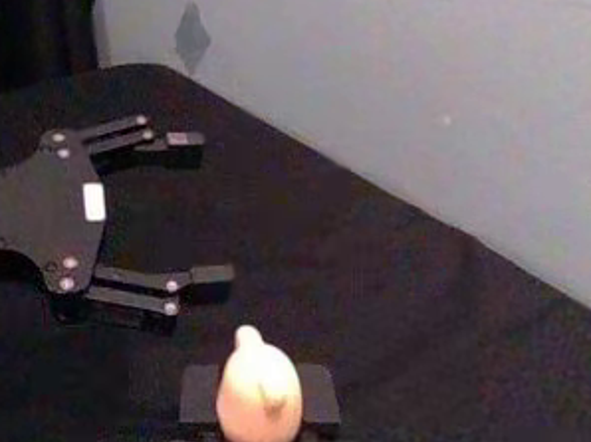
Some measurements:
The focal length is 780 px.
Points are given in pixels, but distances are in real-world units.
1. Give me the direct distance from point <191, 74> to point <177, 256>. Roughly is fine.
around 33 cm
2. I'd like the distance from the camera to point <266, 0>. Roughly is fine.
around 65 cm
3. Tell me the distance between point <217, 56> and point <570, 286>. Roughly is fine.
around 40 cm
4. Does point <177, 256> lie farther from the camera than point <217, 56>? True or false?
false
5. Estimate how far from the lens point <371, 72> is. Roughly is fine.
around 58 cm
6. Work out how far point <191, 74> is from the camera's viewpoint. Roughly is fine.
around 80 cm
7. Between point <371, 72> and point <266, 0>, how far is it? Roughly is fine.
around 13 cm
